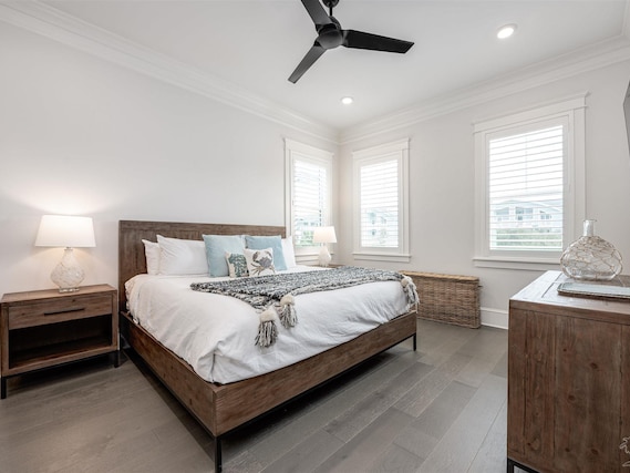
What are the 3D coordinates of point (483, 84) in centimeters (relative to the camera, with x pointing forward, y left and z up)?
(352, -204, 183)

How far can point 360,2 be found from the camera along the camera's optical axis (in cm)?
235

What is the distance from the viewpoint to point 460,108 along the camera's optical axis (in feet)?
12.4

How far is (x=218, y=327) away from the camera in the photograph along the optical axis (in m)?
1.48

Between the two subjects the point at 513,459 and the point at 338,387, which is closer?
the point at 513,459

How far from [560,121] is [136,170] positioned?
442cm

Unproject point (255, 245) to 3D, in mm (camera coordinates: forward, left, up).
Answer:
(3403, 666, -101)

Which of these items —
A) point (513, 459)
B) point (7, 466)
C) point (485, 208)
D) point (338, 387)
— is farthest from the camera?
point (485, 208)

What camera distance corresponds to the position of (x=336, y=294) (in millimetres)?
2073

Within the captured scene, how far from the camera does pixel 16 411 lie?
194cm

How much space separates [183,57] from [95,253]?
2.16 m

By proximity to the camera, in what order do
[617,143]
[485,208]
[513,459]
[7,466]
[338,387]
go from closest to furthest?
1. [513,459]
2. [7,466]
3. [338,387]
4. [617,143]
5. [485,208]

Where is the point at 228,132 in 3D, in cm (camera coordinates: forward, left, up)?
(381, 108, 131)

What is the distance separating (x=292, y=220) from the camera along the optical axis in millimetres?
4519

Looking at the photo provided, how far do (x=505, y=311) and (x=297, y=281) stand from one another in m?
2.65

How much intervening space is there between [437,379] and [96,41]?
4.15m

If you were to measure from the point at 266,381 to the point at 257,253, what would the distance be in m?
1.58

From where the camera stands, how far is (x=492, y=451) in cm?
148

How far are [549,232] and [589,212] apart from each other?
1.24ft

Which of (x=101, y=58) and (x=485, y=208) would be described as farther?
(x=485, y=208)

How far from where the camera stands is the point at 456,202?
12.5ft

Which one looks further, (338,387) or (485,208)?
(485,208)

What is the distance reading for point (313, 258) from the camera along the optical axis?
15.8 feet
